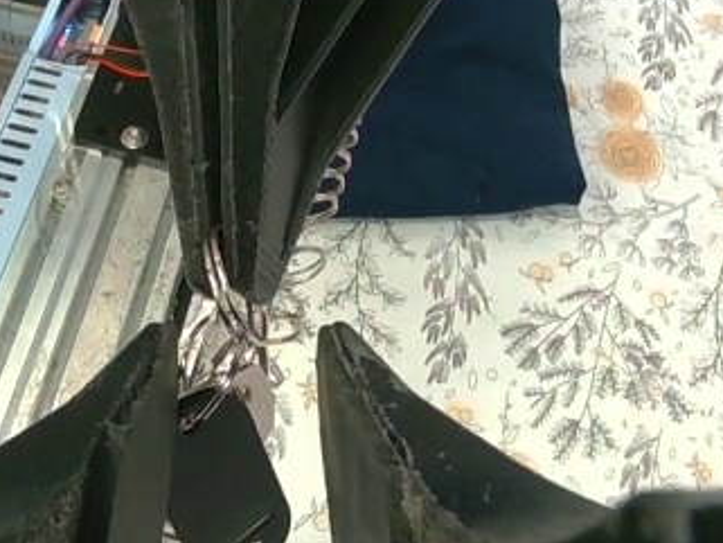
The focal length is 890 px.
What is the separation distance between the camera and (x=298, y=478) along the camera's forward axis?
1.426 ft

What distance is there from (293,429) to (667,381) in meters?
0.203

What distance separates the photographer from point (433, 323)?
0.484 m

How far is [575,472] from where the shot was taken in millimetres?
463

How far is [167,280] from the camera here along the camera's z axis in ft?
1.530

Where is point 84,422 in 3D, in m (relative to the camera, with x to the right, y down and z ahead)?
(-0.031, 0.017, 0.096)

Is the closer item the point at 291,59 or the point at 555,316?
the point at 291,59

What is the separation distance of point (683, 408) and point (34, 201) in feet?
1.200

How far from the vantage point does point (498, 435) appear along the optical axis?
464mm

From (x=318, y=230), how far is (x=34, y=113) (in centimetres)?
17.9

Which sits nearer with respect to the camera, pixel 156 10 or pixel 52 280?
pixel 156 10

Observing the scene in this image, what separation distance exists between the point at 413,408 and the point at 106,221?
0.398m

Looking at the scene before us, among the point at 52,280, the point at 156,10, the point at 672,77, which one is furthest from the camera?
the point at 672,77

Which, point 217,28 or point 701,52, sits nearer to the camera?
point 217,28

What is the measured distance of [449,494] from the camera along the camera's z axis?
0.080 meters

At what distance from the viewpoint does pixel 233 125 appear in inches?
5.67

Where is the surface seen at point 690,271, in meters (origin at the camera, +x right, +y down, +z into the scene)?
(0.185, -0.001, 0.527)

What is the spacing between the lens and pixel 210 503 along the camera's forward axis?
16.4 cm

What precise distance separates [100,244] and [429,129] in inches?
7.65

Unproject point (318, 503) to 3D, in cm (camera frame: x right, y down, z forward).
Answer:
(-2.2, 11.2, 43.2)

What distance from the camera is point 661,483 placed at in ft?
1.540

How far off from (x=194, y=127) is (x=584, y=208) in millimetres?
417

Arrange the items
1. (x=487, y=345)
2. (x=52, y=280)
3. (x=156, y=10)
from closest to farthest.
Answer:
(x=156, y=10) → (x=52, y=280) → (x=487, y=345)
